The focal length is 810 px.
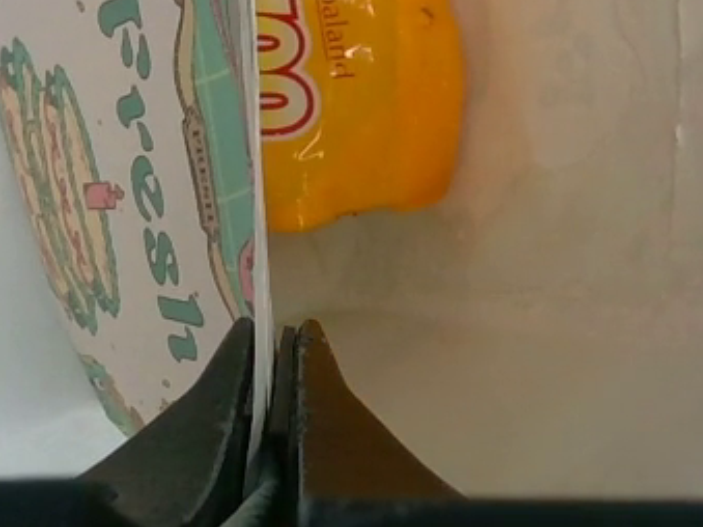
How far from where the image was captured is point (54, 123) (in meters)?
0.234

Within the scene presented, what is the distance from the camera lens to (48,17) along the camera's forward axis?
8.49 inches

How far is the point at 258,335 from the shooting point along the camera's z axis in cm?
12.9

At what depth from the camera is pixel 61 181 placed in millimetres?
246

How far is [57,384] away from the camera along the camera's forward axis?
338mm

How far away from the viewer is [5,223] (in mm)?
328
